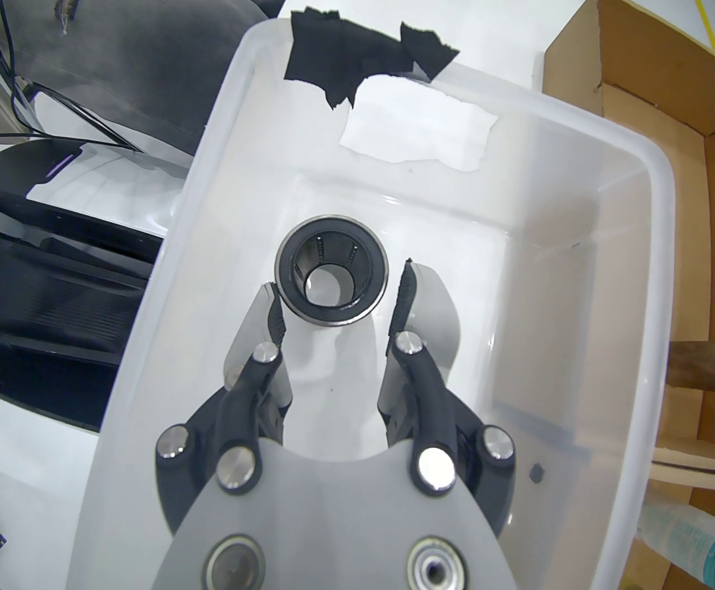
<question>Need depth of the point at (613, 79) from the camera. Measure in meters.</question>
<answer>About 0.219 meters.</answer>
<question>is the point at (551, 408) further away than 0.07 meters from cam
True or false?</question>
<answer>True.</answer>
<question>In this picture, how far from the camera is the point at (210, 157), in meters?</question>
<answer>About 0.095 meters.</answer>
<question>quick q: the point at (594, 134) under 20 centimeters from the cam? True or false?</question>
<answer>True.</answer>
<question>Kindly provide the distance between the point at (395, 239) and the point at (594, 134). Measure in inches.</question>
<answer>About 4.8 inches.</answer>
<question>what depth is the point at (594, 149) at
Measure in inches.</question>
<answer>About 4.5 inches.</answer>
